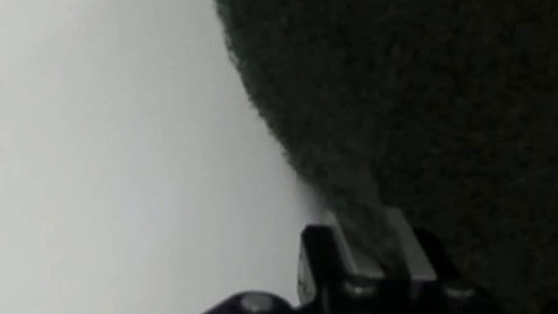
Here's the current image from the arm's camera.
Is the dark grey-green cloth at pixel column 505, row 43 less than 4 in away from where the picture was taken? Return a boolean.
false
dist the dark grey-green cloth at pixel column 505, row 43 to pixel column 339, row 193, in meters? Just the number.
0.048
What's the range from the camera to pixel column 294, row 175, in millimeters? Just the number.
174
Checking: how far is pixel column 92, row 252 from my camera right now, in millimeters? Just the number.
173
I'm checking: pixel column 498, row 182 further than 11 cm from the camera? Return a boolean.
true
